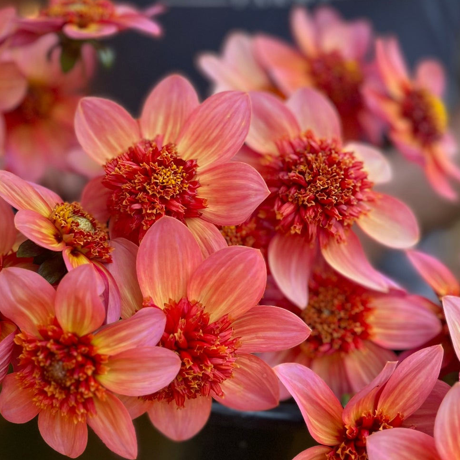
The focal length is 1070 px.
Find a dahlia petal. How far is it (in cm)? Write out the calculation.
Position in the image: (167, 261)
Endpoints: (157, 305), (175, 219)
Apparent size = sqrt((175 - 157)^2 + (305 - 219)^2) = 88 px
Real size ≈ 3.3 cm
Distance from the camera = focal length * real size / apparent size = 1070 * 3.3 / 88 = 40.1 cm
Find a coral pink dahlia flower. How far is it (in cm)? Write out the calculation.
Position in the image: (321, 194)
Endpoints: (266, 92), (364, 286)
Apparent size = sqrt((364 - 266)^2 + (286 - 92)^2) = 217 px
Real size ≈ 9.2 cm
Distance from the camera = focal length * real size / apparent size = 1070 * 9.2 / 217 = 45.4 cm
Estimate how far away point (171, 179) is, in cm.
42.7
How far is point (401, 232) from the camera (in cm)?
47.3
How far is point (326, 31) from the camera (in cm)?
62.5
